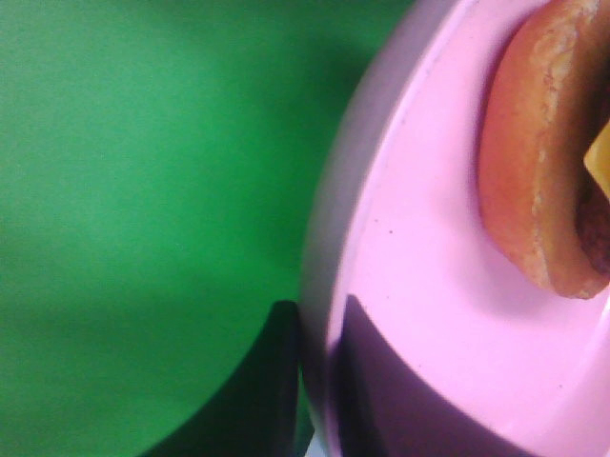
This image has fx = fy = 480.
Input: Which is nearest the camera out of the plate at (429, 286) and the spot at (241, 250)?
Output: Should be the plate at (429, 286).
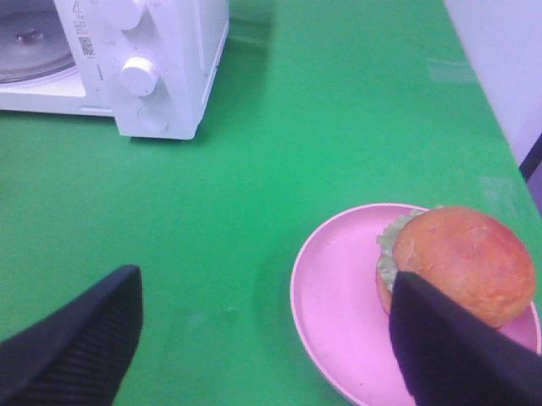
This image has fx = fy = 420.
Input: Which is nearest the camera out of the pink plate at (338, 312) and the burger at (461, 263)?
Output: Should be the burger.
